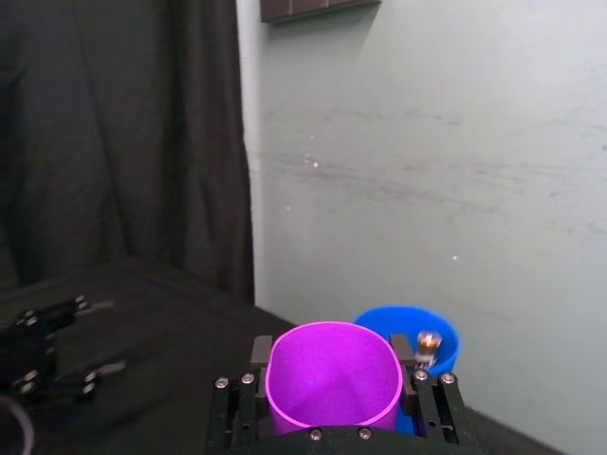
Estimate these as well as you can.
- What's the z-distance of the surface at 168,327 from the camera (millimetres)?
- 559mm
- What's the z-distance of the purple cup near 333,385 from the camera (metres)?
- 0.169m
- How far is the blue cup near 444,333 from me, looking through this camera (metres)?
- 0.228m
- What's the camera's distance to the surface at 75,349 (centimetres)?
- 50.9cm
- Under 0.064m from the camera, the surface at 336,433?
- no
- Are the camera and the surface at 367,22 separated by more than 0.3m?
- yes
